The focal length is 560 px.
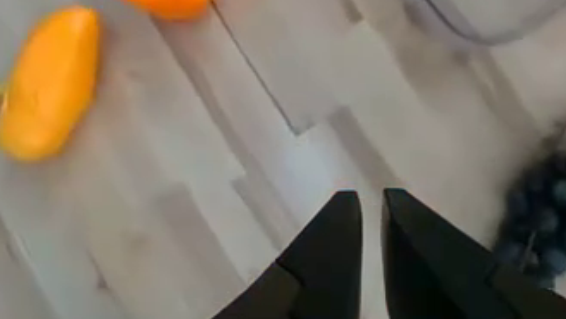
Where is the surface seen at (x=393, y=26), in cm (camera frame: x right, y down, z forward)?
(7.9, -9.5, 39.0)

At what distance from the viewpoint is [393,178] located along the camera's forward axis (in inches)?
15.33

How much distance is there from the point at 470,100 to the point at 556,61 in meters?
0.065

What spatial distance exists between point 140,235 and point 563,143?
1.008 ft

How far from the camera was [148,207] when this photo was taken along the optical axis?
16.62 inches

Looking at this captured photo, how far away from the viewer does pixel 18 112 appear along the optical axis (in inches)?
15.34

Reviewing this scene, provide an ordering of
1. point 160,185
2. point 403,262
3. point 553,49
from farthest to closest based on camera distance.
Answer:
point 160,185 > point 553,49 > point 403,262

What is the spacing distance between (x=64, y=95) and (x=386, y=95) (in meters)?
0.222

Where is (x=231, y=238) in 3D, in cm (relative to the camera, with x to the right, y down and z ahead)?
(-3.6, 5.6, 41.1)

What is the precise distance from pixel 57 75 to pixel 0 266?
0.160 meters

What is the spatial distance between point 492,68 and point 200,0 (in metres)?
0.208

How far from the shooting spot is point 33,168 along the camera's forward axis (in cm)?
43.9

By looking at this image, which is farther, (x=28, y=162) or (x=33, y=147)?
(x=28, y=162)

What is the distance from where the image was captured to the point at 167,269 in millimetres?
419

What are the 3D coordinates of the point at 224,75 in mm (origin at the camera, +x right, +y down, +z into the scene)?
(-42, -62, 412)

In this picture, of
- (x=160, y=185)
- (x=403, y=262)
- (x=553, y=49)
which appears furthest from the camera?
(x=160, y=185)

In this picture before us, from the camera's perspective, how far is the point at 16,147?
0.396 meters

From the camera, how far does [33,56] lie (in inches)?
15.30

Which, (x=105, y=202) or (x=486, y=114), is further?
(x=105, y=202)

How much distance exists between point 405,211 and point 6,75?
42.7cm

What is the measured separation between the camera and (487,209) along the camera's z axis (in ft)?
1.238

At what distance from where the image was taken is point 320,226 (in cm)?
8.8
